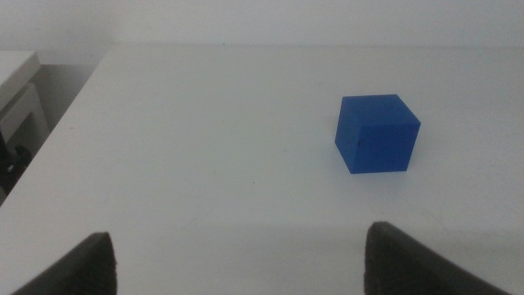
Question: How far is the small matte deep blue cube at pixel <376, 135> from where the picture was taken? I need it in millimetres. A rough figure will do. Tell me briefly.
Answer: 342 millimetres from the camera.

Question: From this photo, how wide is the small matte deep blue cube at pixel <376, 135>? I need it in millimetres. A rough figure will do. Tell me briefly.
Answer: roughly 72 millimetres

